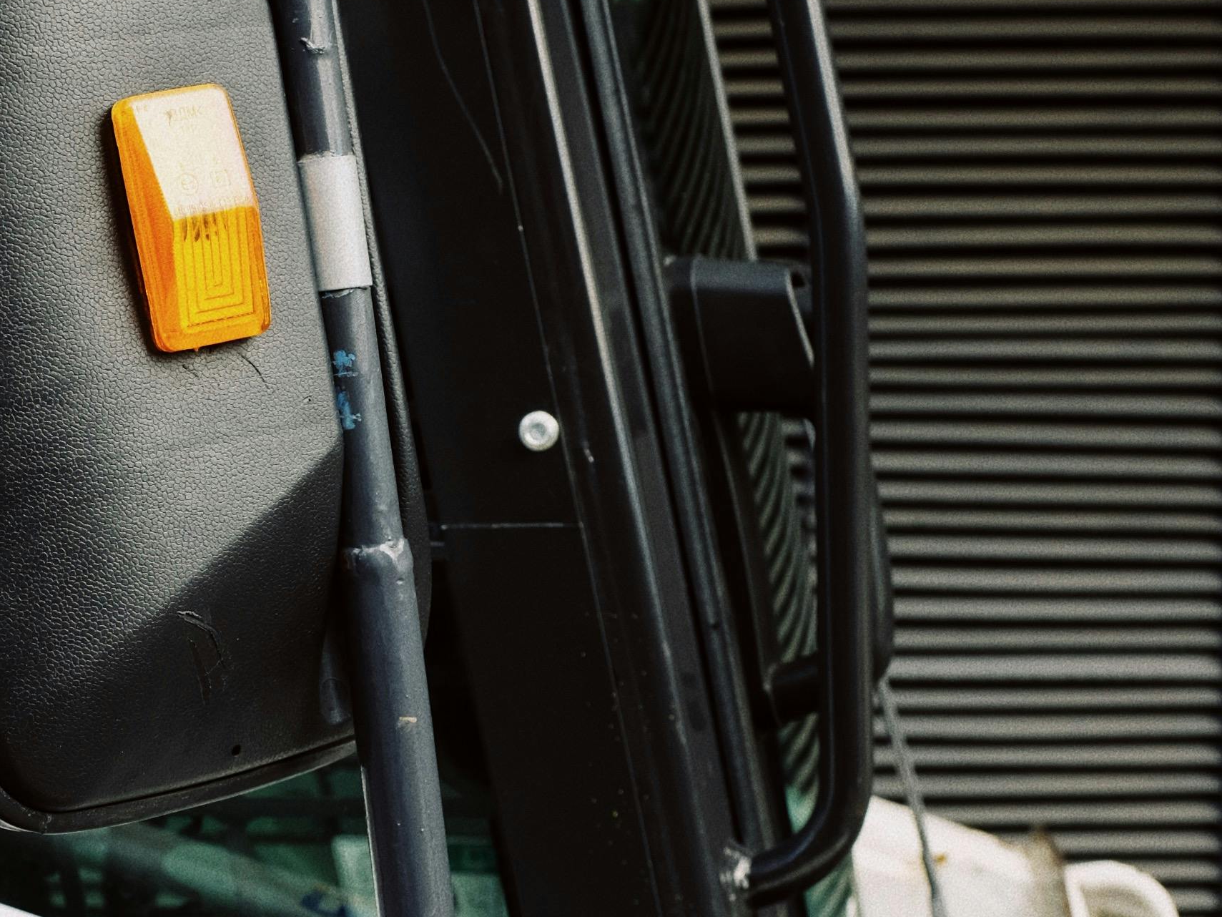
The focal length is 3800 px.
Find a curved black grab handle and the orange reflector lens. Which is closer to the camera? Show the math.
Curved black grab handle: pixel (794, 74), depth ~ 149.3 cm
Orange reflector lens: pixel (194, 217), depth ~ 122.7 cm
Depths: 122.7 < 149.3
Answer: orange reflector lens
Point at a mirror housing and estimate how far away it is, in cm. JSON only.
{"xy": [27, 275], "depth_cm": 120.9}
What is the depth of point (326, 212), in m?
1.272
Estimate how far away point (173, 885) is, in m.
1.648
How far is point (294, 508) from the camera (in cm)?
126.5
